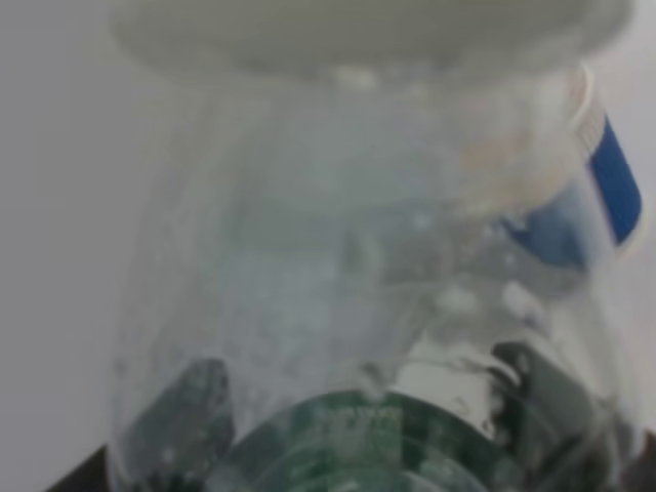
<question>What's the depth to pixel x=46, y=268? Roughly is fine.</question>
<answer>Roughly 28 cm from the viewpoint.</answer>
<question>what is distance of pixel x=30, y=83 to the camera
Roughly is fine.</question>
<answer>That's 29 cm.</answer>
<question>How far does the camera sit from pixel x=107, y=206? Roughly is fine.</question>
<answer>Approximately 29 cm.</answer>
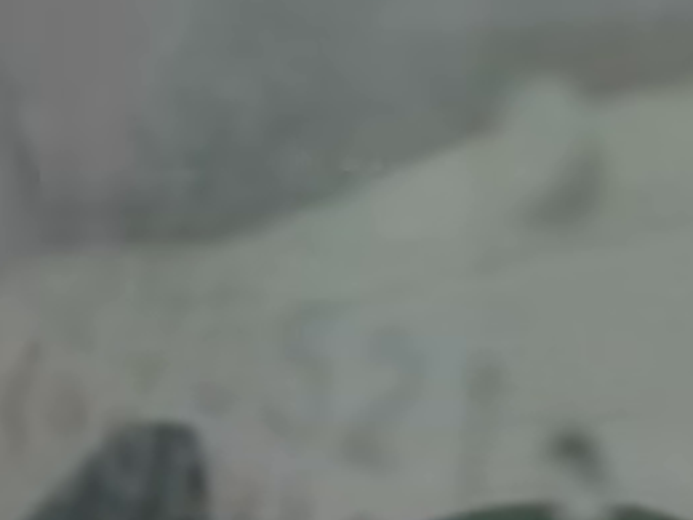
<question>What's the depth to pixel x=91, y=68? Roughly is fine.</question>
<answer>Roughly 31 cm from the viewpoint.</answer>
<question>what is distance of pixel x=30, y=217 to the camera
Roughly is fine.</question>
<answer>That's 30 cm.</answer>
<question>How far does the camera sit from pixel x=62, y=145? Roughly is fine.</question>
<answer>Approximately 31 cm.</answer>
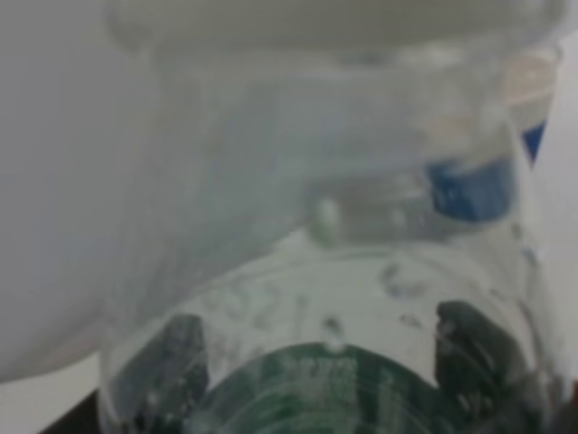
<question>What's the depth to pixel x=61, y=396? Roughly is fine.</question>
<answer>Roughly 22 cm from the viewpoint.</answer>
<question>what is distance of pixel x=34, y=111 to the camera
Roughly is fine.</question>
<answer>That's 26 cm.</answer>
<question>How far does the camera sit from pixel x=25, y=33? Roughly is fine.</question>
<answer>Approximately 24 cm.</answer>
